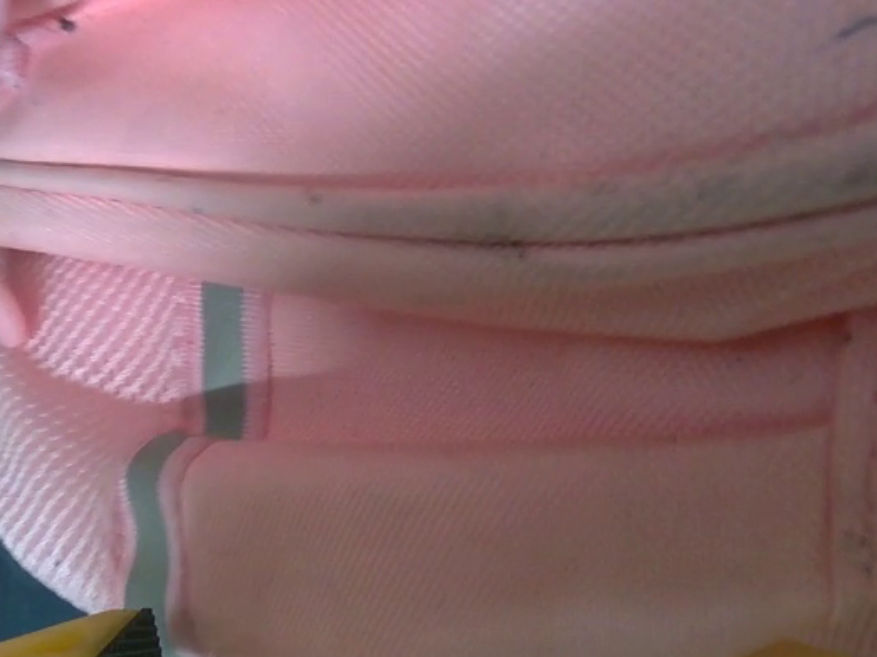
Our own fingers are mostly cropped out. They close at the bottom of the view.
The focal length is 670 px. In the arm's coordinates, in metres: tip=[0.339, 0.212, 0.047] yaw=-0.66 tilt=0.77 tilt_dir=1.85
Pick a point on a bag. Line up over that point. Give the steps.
Bag: pixel (429, 340)
Where the gripper would land: (382, 642)
Offset right in the picture ~ 0.004 m
Offset up in the picture ~ 0.042 m
Picture right, in the arm's axes = (cos(yaw), sin(yaw)) = (cos(-0.66), sin(-0.66)) = (0.790, -0.613)
Picture up, in the arm's axes = (-sin(yaw), cos(yaw)) = (0.613, 0.790)
Move = offset right * picture right + offset up * picture up = 0.004 * (0.790, -0.613) + 0.042 * (0.613, 0.790) = (0.029, 0.031) m
New position = tip + move = (0.339, 0.212) + (0.029, 0.031) = (0.368, 0.243) m
Distance to move = sqrt(0.029**2 + 0.031**2) = 0.042 m
Lined up to begin with (within 0.02 m)? 0.042 >= 0.02, so no
